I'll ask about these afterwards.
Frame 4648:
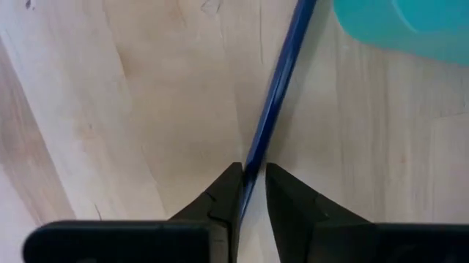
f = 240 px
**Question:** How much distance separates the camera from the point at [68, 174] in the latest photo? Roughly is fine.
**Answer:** around 11 centimetres

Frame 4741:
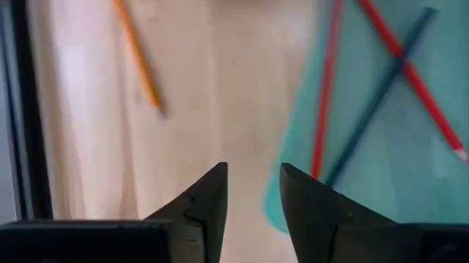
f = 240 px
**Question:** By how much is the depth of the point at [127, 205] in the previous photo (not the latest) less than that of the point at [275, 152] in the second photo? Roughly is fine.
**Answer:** 10 centimetres

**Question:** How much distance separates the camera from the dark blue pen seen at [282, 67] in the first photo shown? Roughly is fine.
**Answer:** around 10 centimetres

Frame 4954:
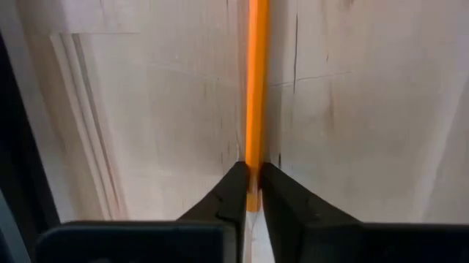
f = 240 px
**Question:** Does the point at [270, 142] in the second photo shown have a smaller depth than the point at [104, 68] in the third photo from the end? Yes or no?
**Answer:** no

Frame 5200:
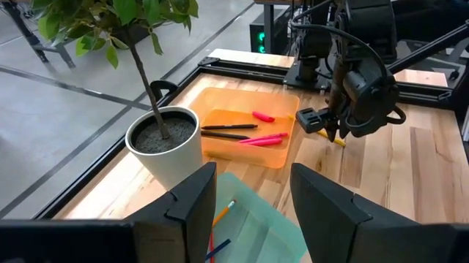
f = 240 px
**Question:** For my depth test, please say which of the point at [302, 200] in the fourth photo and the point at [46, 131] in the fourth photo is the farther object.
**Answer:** the point at [46, 131] in the fourth photo

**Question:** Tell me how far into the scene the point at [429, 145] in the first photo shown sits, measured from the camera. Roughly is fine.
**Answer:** around 11 centimetres

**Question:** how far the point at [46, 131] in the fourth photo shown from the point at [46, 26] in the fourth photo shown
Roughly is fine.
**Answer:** around 243 centimetres

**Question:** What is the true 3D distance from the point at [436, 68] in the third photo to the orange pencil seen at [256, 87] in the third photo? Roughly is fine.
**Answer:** around 7 centimetres

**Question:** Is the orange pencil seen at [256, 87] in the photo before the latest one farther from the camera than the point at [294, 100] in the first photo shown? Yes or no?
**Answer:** no

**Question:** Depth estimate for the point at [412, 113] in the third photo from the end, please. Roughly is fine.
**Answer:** around 20 centimetres

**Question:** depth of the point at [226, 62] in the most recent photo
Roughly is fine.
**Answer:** around 83 centimetres

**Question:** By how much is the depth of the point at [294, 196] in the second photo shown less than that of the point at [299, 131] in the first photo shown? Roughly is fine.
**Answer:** 2 centimetres

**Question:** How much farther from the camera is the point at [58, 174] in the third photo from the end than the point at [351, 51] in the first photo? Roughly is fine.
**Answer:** 14 centimetres

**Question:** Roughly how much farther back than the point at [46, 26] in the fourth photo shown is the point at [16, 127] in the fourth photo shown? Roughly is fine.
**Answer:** around 198 centimetres

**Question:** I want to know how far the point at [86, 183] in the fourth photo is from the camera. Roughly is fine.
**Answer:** around 52 centimetres

